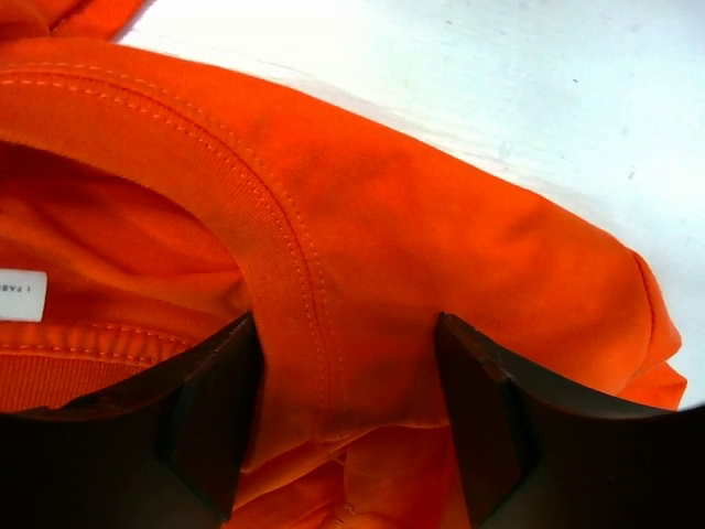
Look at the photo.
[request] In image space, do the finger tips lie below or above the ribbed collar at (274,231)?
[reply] In the frame, the finger tips are below the ribbed collar at (274,231).
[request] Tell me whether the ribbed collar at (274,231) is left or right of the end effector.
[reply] The answer is left.
